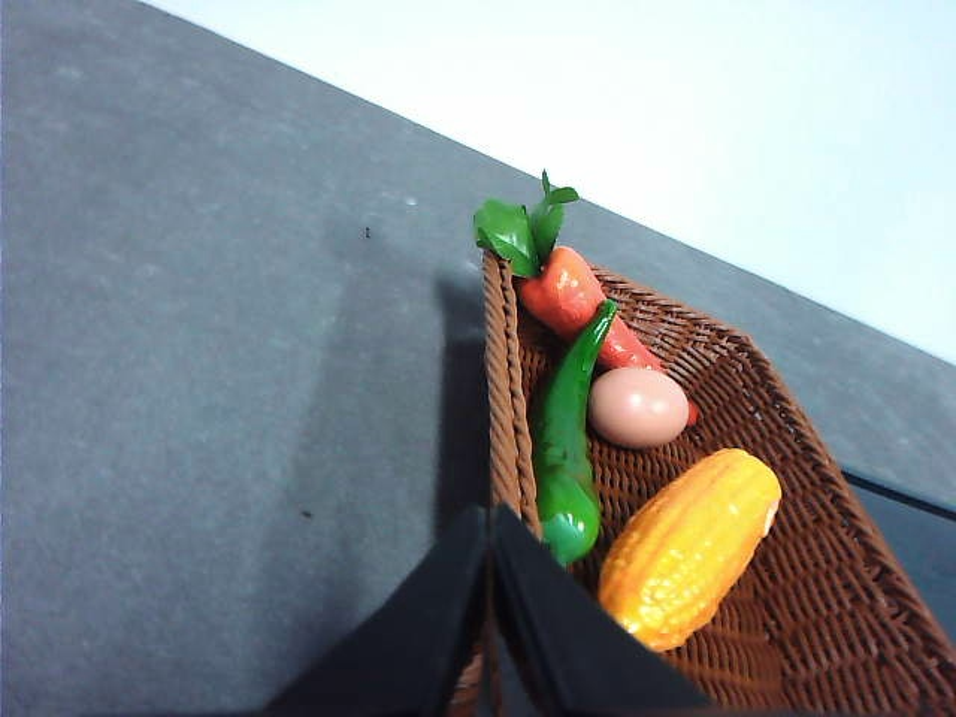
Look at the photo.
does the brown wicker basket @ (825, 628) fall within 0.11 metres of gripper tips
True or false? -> false
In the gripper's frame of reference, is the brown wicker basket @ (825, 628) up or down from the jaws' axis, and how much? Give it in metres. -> 0.144 metres down
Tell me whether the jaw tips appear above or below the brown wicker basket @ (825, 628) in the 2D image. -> above
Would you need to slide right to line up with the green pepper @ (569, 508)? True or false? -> true
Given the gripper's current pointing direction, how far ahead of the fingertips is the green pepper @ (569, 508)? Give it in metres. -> roughly 0.120 metres
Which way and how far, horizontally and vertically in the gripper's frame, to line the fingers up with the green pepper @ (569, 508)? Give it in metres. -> 0.030 metres right; 0.075 metres down
